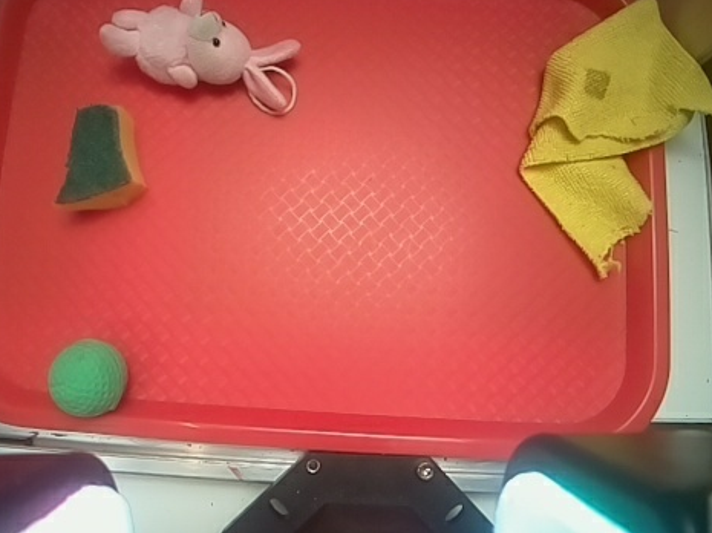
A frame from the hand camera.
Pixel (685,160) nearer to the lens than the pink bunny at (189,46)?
No
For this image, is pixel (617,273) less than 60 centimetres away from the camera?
Yes
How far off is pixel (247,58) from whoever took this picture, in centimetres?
~29.6 centimetres
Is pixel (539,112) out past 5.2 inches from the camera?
Yes
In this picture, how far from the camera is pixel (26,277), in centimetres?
~28.6 centimetres
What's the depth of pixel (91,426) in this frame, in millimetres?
~266 millimetres
